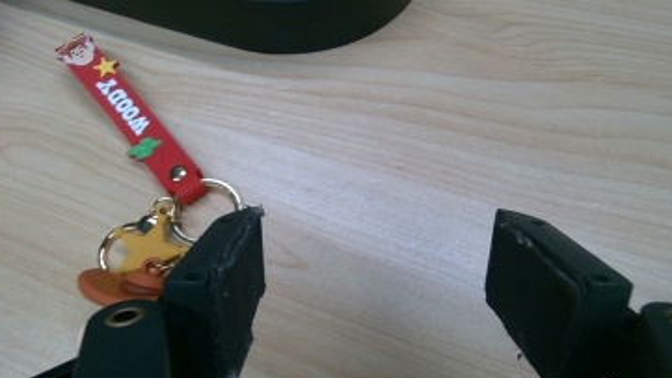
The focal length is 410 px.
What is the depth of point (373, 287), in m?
0.156
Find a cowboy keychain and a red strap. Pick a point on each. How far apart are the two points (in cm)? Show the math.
Cowboy keychain: at (157, 241), depth ≈ 15.8 cm
Red strap: at (157, 149), depth ≈ 17.6 cm
Gap across the image ≈ 4.0 cm
Depth gap = 17.6 − 15.8 = 1.8 cm
Straight-line distance = √(gap across the image² + depth gap²) = √(4.0² + 1.8²) = 4.4 cm
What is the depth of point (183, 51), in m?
0.209
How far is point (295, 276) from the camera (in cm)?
15.8
